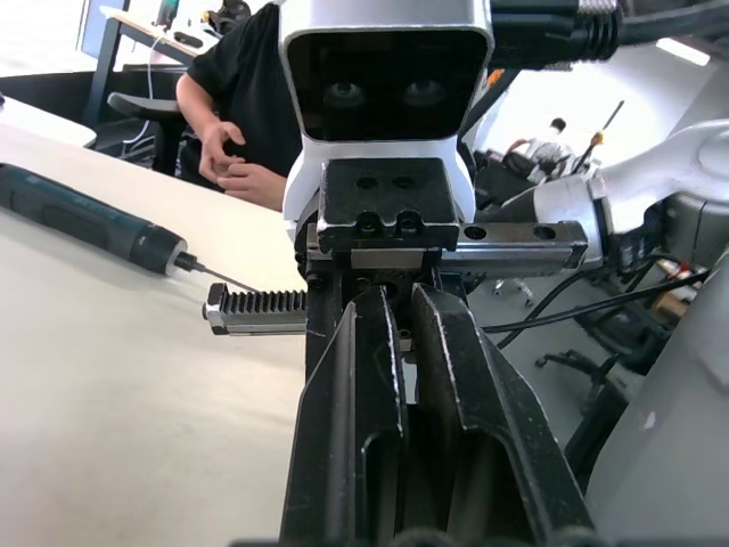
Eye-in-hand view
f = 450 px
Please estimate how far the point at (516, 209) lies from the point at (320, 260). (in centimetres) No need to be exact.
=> 24 centimetres
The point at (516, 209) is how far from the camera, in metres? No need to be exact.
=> 0.32 metres
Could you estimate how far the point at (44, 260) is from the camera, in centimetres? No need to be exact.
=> 34 centimetres
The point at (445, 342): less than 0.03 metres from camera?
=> No
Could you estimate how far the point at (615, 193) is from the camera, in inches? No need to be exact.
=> 11 inches
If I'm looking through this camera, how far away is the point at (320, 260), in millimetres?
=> 126 millimetres
